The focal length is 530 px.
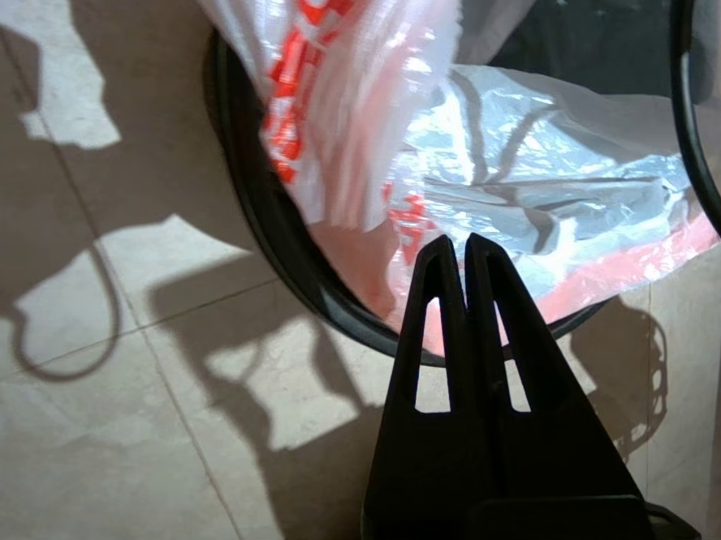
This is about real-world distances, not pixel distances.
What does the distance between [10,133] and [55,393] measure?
20.7 centimetres

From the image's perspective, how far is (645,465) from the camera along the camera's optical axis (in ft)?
2.712

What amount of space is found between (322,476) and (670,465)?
643mm

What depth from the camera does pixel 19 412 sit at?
0.451 m

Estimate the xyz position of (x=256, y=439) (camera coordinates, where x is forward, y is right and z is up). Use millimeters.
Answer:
(536, -102, -169)

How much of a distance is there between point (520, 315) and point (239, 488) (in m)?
0.511

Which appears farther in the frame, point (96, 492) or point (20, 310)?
point (96, 492)

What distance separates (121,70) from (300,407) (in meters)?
0.336

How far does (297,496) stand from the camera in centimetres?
57.6

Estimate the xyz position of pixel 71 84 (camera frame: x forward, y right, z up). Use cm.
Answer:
(39.6, -20.2, 13.1)

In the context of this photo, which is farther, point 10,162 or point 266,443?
point 266,443

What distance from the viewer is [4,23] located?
372mm

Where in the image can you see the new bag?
[541,197]

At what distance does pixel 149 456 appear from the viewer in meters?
0.502

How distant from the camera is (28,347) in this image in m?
0.438

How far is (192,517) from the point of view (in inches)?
21.13

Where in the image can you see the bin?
[258,212]

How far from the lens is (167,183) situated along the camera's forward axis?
43.8 cm

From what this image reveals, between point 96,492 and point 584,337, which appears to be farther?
point 584,337
